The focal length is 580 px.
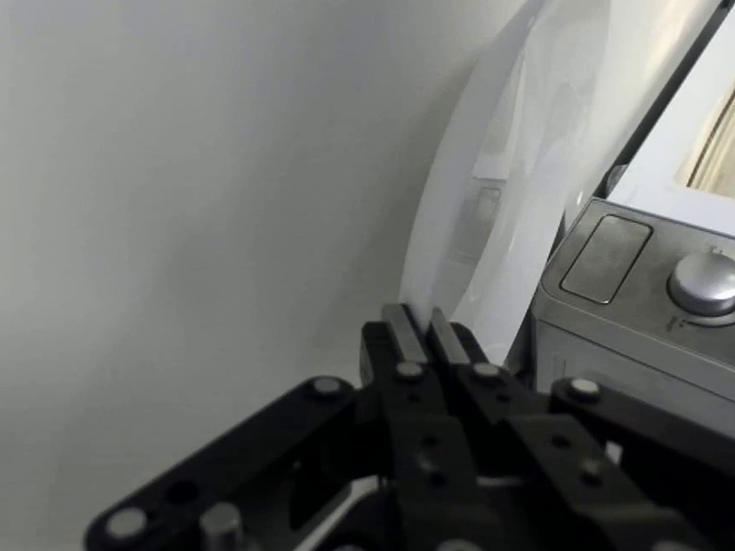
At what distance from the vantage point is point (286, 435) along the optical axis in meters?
0.10

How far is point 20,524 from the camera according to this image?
0.13 meters

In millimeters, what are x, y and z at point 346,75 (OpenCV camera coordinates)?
(-6, -55, 161)

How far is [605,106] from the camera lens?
35.7 centimetres

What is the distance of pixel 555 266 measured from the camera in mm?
350

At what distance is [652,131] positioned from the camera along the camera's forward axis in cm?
43.7

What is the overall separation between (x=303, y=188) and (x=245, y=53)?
44 mm

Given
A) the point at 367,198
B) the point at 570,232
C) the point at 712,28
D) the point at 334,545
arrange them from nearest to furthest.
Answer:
the point at 334,545, the point at 367,198, the point at 570,232, the point at 712,28

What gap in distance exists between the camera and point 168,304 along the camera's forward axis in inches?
5.44

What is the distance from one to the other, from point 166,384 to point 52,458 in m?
0.03

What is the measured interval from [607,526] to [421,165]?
152 mm

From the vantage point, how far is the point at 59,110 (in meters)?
0.10

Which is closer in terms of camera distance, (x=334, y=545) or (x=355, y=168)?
(x=334, y=545)

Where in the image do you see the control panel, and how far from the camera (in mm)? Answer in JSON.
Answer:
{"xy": [663, 308], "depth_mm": 317}

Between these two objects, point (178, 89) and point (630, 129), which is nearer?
point (178, 89)

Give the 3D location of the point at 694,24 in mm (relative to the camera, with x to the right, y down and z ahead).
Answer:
(232, -180, 447)

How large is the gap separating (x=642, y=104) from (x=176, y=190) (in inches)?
15.00

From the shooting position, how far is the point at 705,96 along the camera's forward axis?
0.45 m
